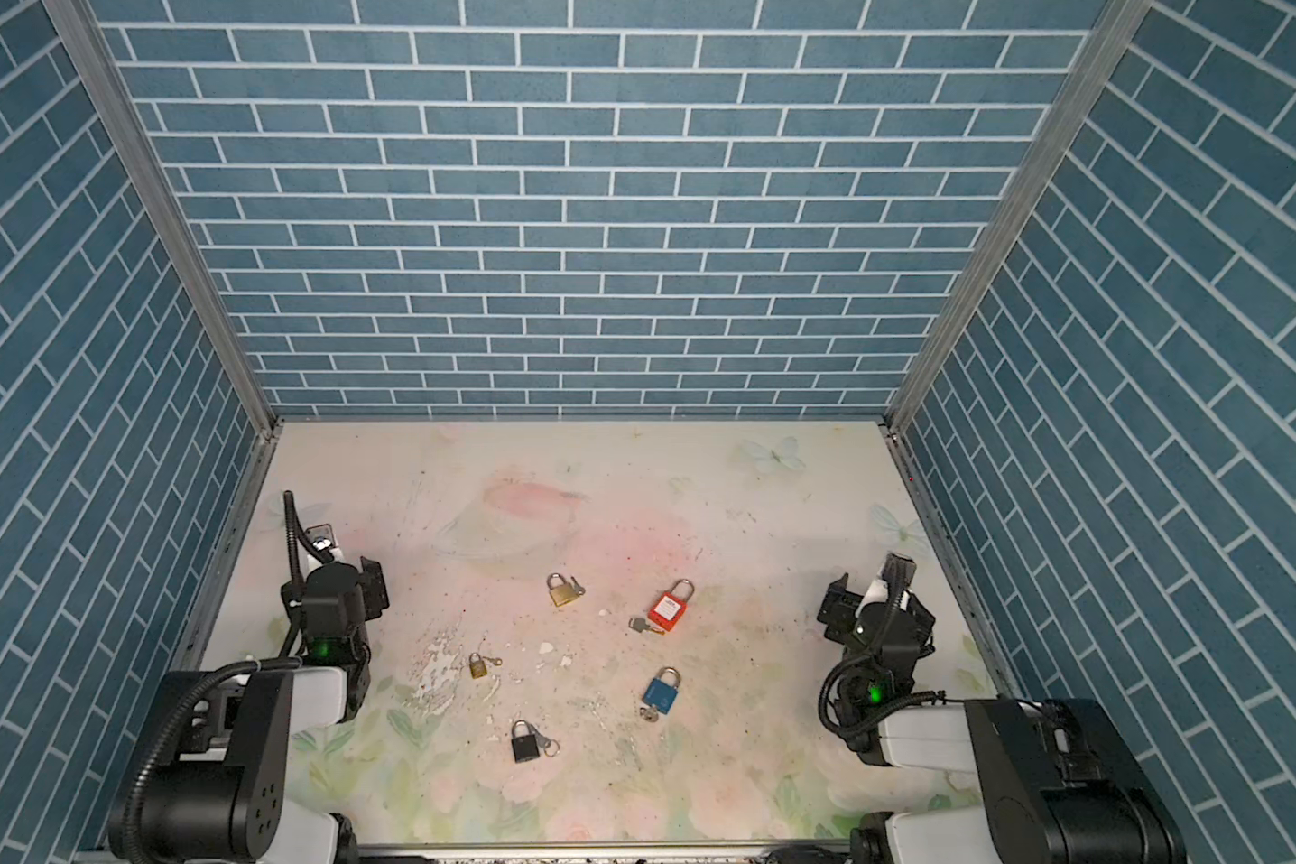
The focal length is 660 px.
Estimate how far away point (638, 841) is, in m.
0.790
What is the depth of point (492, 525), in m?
1.083
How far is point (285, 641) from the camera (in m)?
0.726
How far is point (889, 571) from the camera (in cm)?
77.0
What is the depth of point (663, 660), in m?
0.943
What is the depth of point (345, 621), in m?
0.730
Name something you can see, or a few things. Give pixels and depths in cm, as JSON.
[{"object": "black padlock with key", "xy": [527, 744], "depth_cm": 85.5}]
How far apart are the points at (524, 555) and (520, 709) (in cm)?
24.6
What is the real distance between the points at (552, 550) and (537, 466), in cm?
18.2
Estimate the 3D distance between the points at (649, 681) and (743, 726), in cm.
13.4
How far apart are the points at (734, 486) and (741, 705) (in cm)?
39.3
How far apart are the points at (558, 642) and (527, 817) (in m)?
0.234
